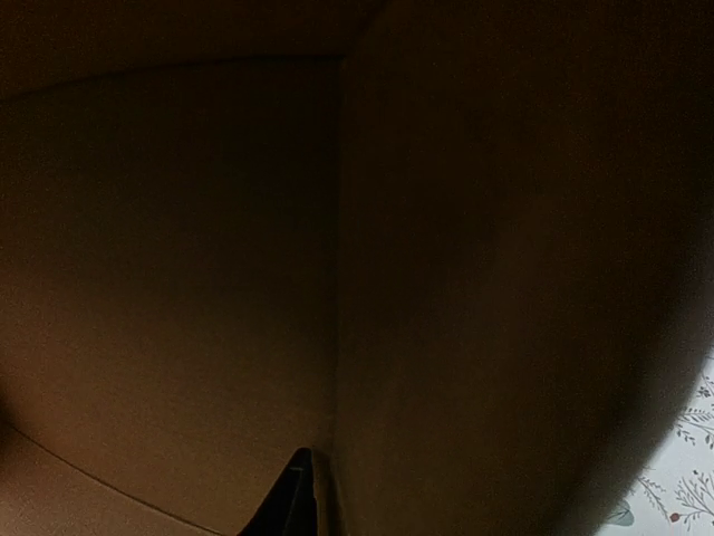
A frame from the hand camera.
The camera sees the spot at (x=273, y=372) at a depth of 9 cm.
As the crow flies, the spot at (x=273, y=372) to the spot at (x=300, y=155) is 5 cm.
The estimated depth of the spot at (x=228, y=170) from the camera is 8 cm.
